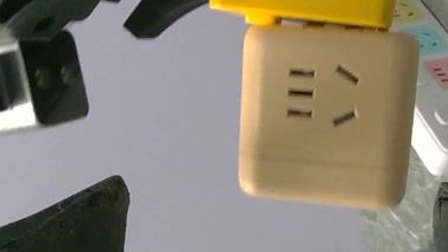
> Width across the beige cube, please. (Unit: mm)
56 mm
